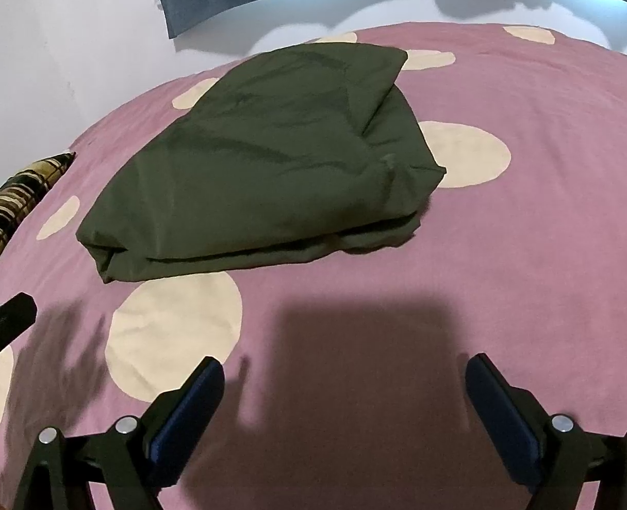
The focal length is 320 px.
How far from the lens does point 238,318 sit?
0.164m

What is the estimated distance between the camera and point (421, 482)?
0.289 ft

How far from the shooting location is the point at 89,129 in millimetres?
783

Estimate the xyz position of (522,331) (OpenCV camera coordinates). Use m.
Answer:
(0.091, 0.033, 0.115)

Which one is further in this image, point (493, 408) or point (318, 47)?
point (318, 47)

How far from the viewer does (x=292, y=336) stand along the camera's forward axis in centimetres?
14.8

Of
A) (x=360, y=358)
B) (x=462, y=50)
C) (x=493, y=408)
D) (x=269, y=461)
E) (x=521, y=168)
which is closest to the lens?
(x=493, y=408)

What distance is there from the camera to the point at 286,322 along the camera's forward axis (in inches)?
6.09

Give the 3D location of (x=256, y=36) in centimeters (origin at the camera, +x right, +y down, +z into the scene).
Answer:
(-16.9, -59.9, 72.2)

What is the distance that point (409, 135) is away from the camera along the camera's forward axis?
171 mm

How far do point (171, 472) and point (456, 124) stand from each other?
29.3 cm

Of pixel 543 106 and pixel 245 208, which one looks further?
pixel 543 106

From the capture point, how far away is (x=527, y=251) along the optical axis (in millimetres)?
140

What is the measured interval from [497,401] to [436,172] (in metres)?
0.104

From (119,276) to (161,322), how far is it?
74 millimetres

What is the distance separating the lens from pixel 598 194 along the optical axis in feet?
0.485

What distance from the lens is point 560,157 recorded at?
181 mm

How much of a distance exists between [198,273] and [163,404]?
0.407 feet

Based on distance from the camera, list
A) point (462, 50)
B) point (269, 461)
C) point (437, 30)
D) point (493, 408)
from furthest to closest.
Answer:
point (437, 30)
point (462, 50)
point (269, 461)
point (493, 408)

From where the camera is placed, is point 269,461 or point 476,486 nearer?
point 476,486

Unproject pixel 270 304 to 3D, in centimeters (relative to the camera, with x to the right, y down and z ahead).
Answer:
(-2.2, 2.5, 16.5)

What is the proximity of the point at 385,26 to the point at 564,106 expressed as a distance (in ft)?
1.295

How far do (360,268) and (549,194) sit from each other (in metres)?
0.133
